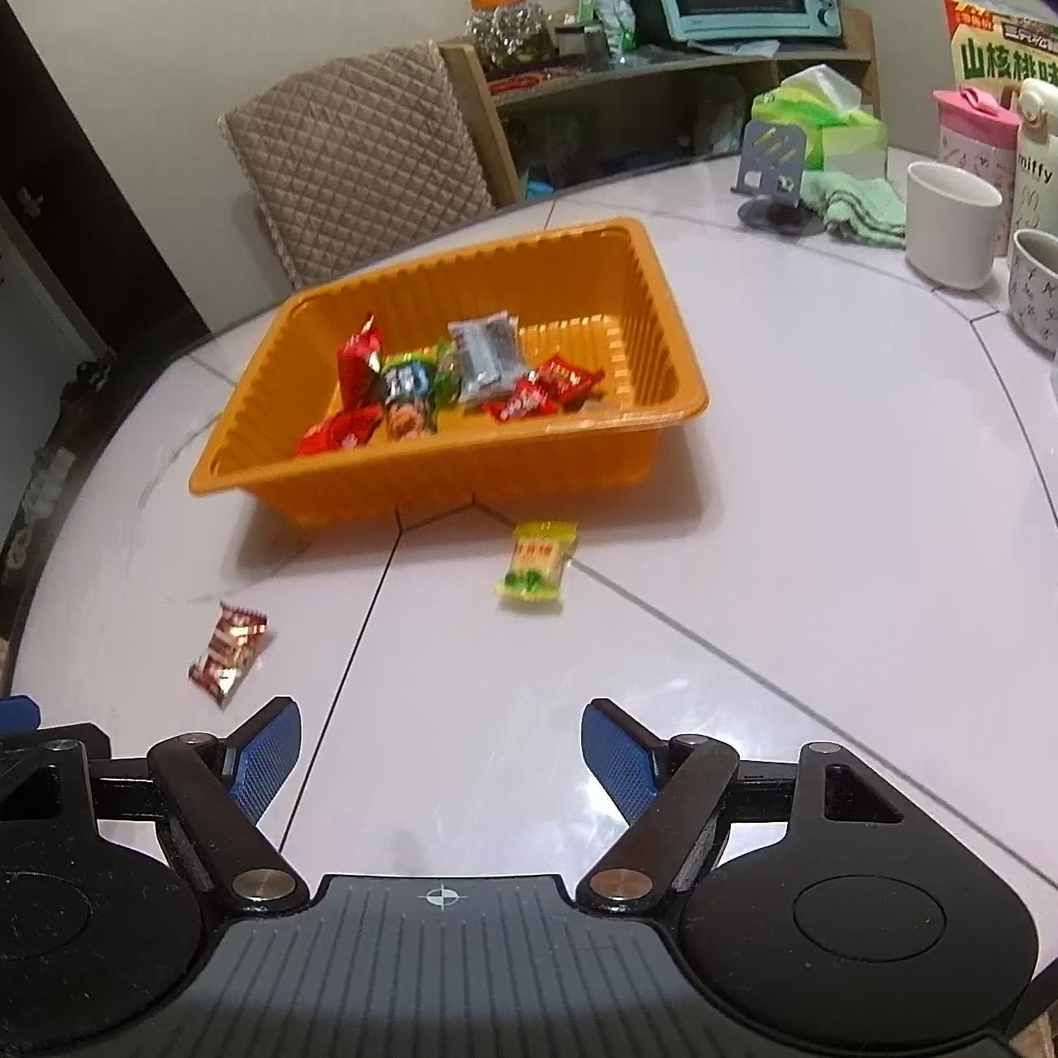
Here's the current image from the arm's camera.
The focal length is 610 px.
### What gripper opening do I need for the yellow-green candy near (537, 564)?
about 0.027 meters

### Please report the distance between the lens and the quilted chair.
about 0.985 meters

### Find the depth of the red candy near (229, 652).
about 0.319 meters

